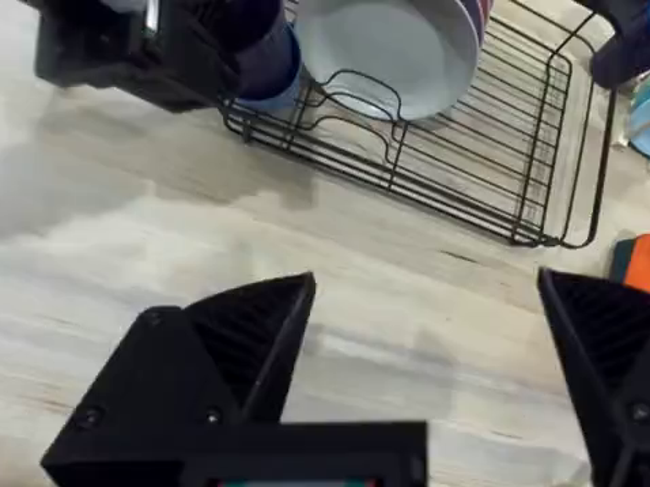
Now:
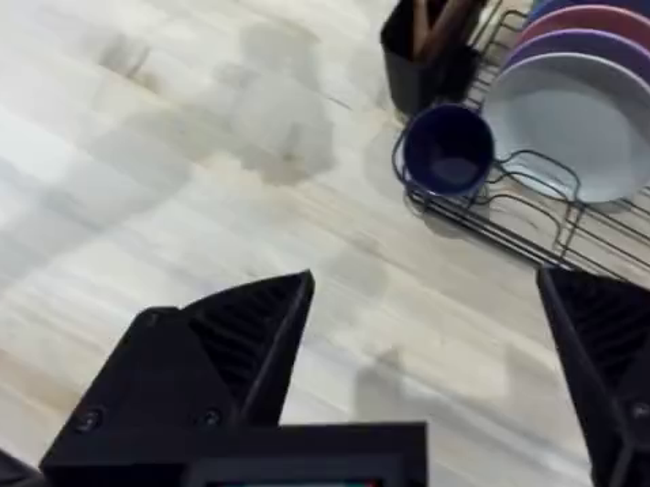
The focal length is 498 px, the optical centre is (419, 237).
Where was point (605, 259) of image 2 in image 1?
[432, 172]
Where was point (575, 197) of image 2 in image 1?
[399, 116]
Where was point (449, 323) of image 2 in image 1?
[291, 253]
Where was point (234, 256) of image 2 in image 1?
[13, 214]
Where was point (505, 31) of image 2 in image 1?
out of view
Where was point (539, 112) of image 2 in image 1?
[353, 27]
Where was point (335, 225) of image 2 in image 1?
[142, 165]
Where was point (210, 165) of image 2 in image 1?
out of view
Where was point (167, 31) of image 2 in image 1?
out of view
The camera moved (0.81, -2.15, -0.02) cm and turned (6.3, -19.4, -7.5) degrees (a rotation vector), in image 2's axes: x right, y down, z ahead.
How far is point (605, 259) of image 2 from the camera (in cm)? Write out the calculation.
In image 1: (432, 172)
Lens distortion: small
Without the rotation = (432, 172) rotated by (-6.3, 19.4, 7.5) degrees = (613, 239)
Parallax in y = 239 − 259 = -20 px
Pixels from centre = 239 − 237 = 2 px
Depth = (focal length × move down − pixels from centre × move ahead) ÷ parallax = (498 × (-2.15) − 2 × (-0.02)) ÷ (-20) = (-1070.7 − (-0.04)) ÷ (-20) = -1070.66 ÷ (-20) = 53.5 cm
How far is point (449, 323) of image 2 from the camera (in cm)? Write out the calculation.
In image 1: (291, 253)
Lens distortion: small
Without the rotation = (291, 253) rotated by (-6.3, 19.4, 7.5) degrees = (457, 302)
Parallax in y = 302 − 323 = -21 px
Pixels from centre = 302 − 237 = 65 px
Depth = (focal length × move down − pixels from centre × move ahead) ÷ parallax = (498 × (-2.15) − 65 × (-0.02)) ÷ (-21) = (-1070.7 − (-1.3)) ÷ (-21) = -1069.4 ÷ (-21) = 50.9 cm
